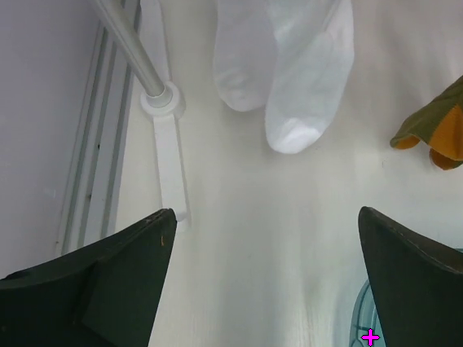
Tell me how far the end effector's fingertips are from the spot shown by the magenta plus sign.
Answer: 301mm, roughly.
